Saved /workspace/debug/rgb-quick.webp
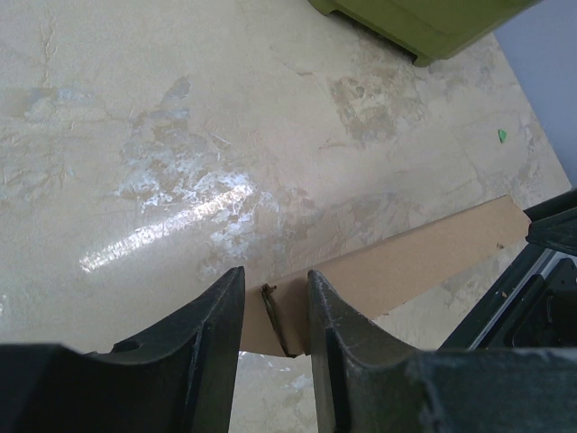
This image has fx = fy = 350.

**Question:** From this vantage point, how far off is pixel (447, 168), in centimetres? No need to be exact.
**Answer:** 43 cm

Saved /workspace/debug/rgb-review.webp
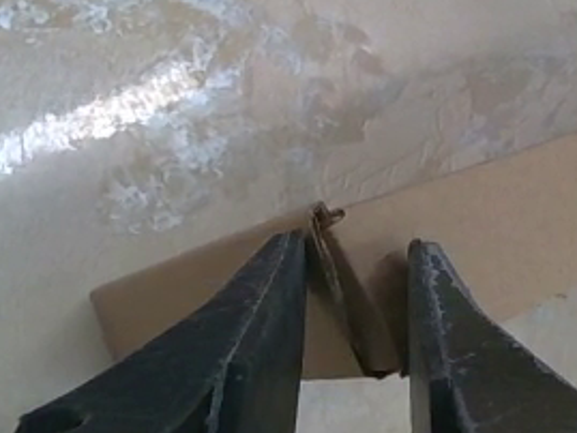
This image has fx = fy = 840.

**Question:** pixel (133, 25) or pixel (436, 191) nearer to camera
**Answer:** Pixel (436, 191)

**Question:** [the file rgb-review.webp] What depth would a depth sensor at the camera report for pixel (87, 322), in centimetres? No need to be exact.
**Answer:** 26 cm

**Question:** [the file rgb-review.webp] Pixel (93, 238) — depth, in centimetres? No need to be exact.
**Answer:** 26 cm

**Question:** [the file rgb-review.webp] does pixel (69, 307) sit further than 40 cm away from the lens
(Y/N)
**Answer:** N

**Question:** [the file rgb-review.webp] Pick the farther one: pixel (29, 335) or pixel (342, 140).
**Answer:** Pixel (342, 140)

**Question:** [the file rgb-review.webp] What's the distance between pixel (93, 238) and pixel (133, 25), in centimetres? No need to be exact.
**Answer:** 7 cm

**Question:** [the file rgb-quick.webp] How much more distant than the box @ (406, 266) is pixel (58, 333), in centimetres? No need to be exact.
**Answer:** 4 cm

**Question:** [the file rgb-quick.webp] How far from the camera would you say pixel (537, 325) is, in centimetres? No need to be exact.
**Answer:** 43 cm

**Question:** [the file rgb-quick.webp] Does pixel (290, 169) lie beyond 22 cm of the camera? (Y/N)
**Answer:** Y

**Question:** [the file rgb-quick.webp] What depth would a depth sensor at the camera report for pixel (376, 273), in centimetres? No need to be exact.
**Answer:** 17 cm

